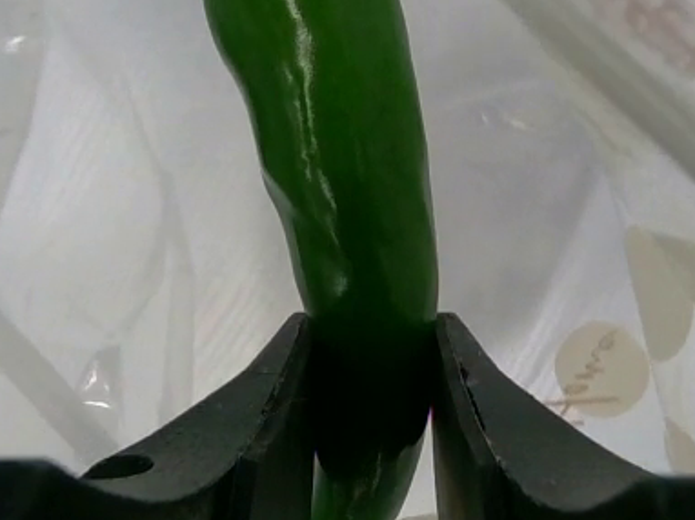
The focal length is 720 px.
Query: how much deeper in the frame is pixel (139, 213) than pixel (368, 108)
Measure in cm. Tell me briefly.
Result: Depth-wise, pixel (139, 213) exceeds pixel (368, 108) by 18.2 centimetres.
Query: Is pixel (255, 184) more than 60 centimetres from where the picture was taken?
Result: No
Query: Please report the distance between the lens and pixel (555, 280). Measure in cm. Use a full sentence.
Result: In this image, the depth of pixel (555, 280) is roughly 28.4 centimetres.
Query: Which object has the greater depth, pixel (379, 291) or pixel (452, 191)? Use a full sentence.
Result: Out of pixel (379, 291) and pixel (452, 191), the one further from the camera is pixel (452, 191).
Query: distance from camera to pixel (408, 322)? Measure in cm. Tell me briefly.
Result: The photo places pixel (408, 322) at a depth of 12.7 centimetres.
Query: Distance, pixel (368, 108) to pixel (379, 291)? Measure in cm. Use a full sentence.
Result: The vector from pixel (368, 108) to pixel (379, 291) has a length of 3.1 centimetres.
